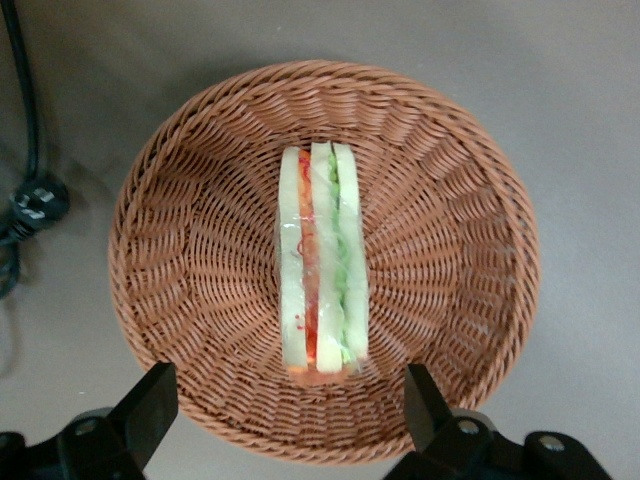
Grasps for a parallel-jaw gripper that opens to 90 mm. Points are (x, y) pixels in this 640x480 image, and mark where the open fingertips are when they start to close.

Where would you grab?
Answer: [[263, 301], [385, 308]]

